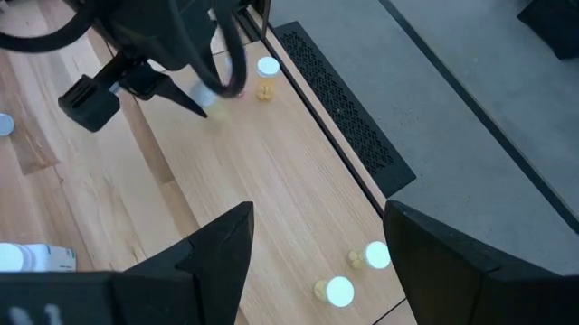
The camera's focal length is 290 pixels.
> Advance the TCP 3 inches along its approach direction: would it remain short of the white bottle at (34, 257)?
Yes.
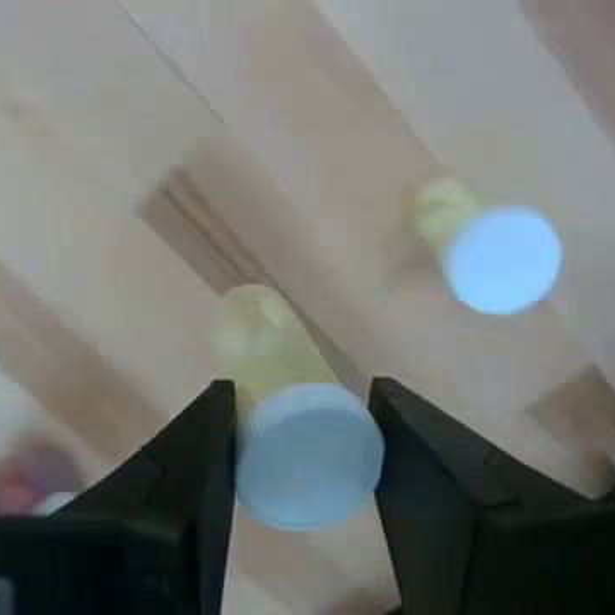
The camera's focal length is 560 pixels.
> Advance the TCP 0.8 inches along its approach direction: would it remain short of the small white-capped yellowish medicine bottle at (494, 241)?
Yes.
